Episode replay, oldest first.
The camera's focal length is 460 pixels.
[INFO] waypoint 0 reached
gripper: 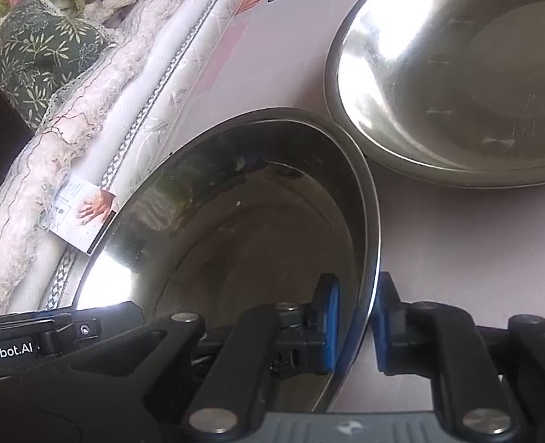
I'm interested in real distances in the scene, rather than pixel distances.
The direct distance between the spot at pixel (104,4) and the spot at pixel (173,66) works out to 17.9 cm.
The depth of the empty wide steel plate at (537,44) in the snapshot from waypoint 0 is 18.5 cm.
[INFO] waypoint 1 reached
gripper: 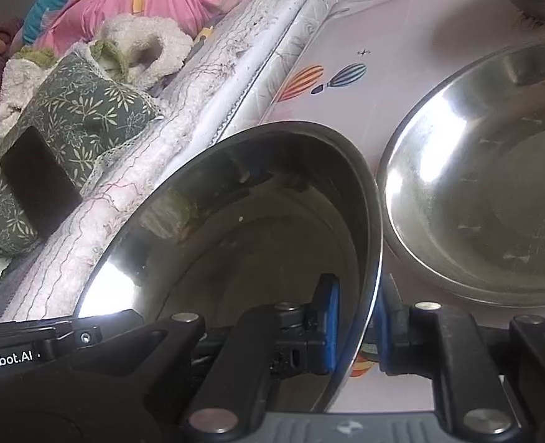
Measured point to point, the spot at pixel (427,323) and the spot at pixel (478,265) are 14.8 cm apart.
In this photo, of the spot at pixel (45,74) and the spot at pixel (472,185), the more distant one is the spot at pixel (45,74).
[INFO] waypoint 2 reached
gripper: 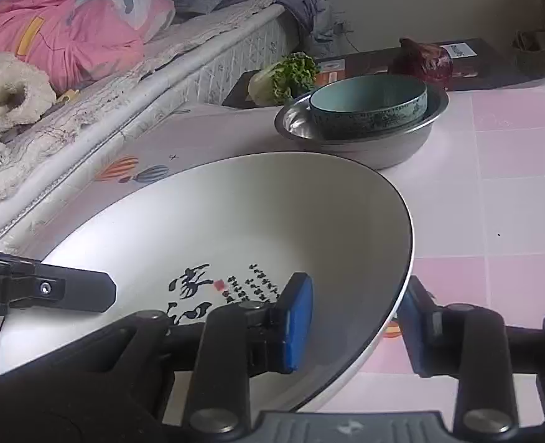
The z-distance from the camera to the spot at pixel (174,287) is 20.1 cm.
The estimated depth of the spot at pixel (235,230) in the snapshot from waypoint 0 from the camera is 22.5 cm.
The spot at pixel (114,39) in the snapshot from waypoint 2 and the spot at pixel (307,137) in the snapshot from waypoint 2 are 74.9 cm apart.
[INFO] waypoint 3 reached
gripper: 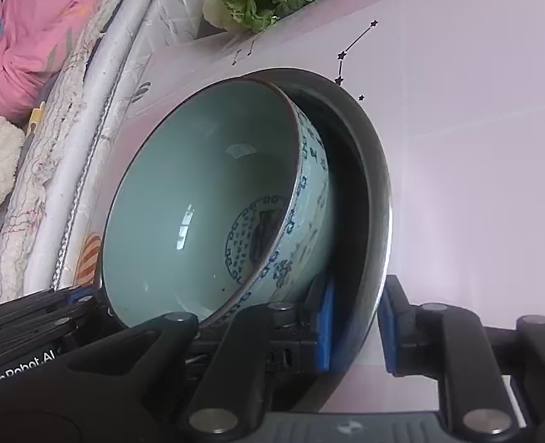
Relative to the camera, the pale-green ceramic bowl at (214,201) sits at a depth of 20.8 cm.
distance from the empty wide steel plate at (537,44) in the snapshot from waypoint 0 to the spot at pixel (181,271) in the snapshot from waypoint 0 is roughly 21.0 cm
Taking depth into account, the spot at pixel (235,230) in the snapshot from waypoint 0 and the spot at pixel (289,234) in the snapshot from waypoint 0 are 3.4 cm apart.
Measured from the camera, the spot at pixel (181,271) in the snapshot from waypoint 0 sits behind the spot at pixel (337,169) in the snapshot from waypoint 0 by 5.7 cm.
